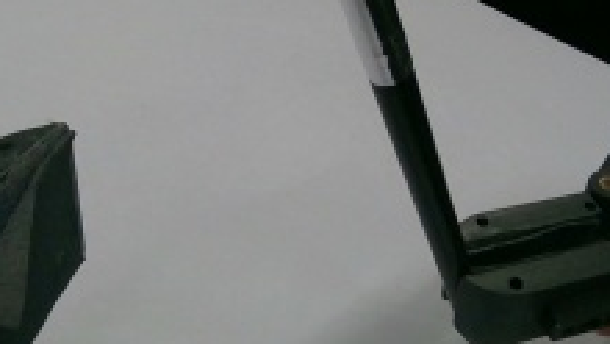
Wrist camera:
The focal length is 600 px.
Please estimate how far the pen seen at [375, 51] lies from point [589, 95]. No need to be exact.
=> ~39 cm
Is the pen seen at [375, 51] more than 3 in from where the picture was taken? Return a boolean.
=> true
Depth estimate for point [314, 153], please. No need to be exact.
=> ~28 cm
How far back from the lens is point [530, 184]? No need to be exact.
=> ~31 cm
